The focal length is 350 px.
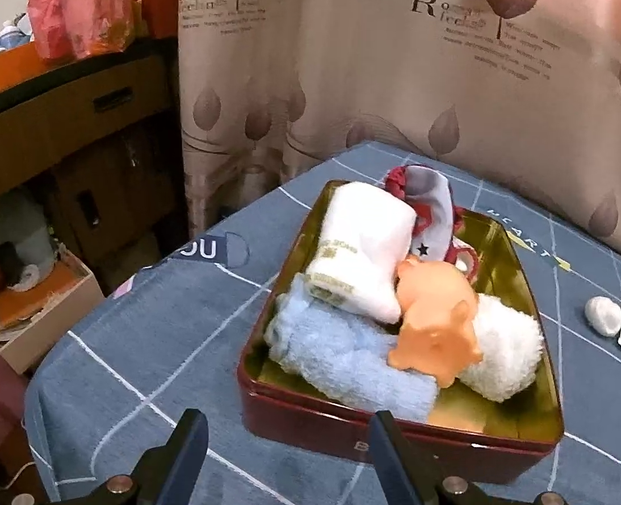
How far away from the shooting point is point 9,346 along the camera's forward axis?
492mm

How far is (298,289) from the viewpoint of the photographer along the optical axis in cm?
20.3

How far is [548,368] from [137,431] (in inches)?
9.54

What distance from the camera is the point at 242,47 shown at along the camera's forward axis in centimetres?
53.5

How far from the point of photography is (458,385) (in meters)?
0.202

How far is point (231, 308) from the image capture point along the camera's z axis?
0.245 metres

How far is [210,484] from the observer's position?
14.0 centimetres

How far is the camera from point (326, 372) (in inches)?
6.93

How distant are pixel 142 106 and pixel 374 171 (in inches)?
20.10

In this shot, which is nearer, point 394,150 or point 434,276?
point 434,276

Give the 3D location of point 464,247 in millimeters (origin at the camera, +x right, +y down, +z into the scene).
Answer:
(118, -7, 250)

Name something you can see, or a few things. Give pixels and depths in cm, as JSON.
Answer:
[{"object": "orange toy pig", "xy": [434, 328], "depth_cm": 16.5}, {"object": "light blue towel", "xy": [338, 355], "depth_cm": 17.9}, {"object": "white towel", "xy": [367, 250], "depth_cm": 20.2}, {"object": "dark red tin", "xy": [352, 432], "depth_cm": 14.3}, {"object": "curtain", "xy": [407, 71], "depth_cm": 49.5}, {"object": "white fluffy roll", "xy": [505, 353], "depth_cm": 18.5}]

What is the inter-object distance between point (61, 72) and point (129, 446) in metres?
0.640

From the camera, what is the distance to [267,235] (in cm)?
31.9

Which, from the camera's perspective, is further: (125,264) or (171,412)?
(125,264)

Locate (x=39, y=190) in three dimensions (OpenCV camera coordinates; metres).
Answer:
(-0.621, -0.183, 0.630)

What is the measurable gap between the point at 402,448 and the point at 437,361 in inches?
3.89

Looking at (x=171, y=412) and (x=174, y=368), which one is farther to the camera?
(x=174, y=368)
